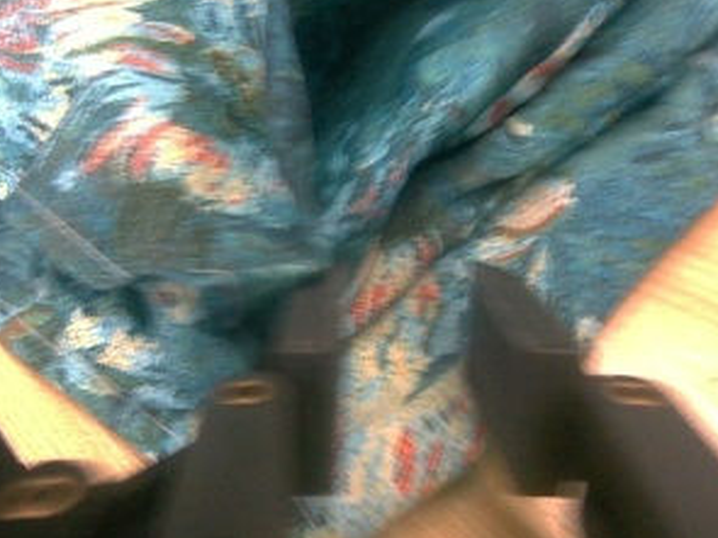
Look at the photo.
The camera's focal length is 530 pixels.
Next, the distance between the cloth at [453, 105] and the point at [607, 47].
37 mm
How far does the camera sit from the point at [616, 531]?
58 mm
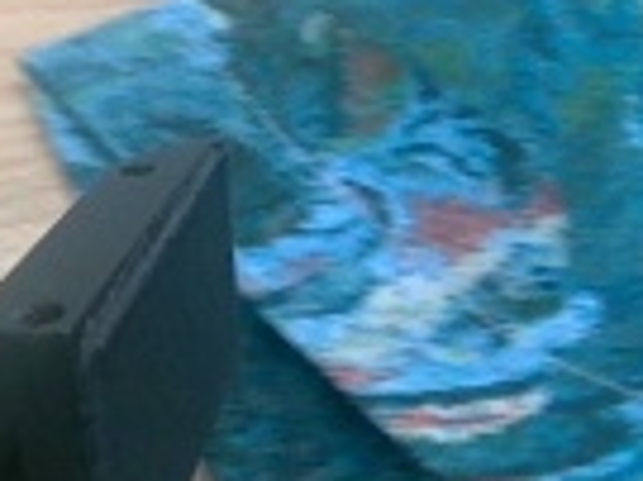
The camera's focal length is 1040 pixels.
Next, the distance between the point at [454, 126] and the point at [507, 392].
37 mm
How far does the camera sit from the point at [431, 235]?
122 mm
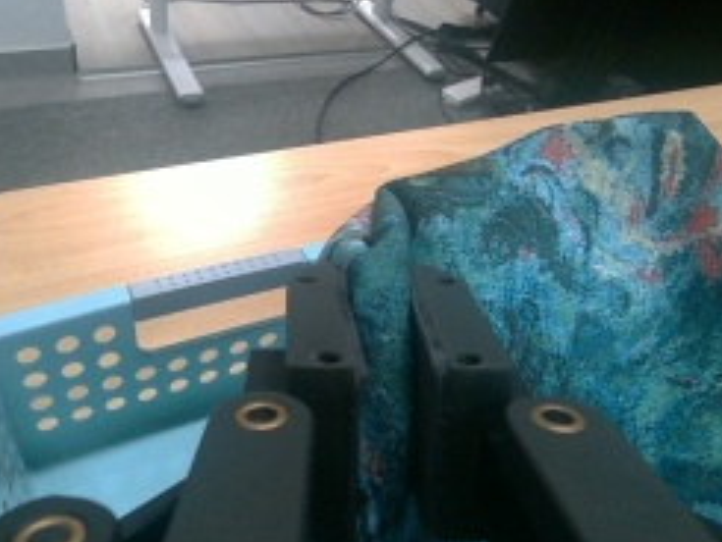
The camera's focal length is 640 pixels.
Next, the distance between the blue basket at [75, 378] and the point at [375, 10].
2124 mm
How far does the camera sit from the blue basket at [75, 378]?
260 mm
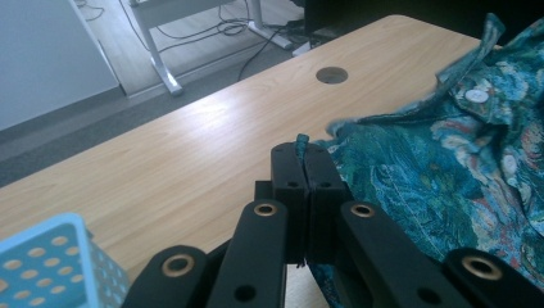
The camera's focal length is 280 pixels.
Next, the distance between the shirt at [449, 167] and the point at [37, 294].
314 mm
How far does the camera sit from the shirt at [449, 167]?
174 mm
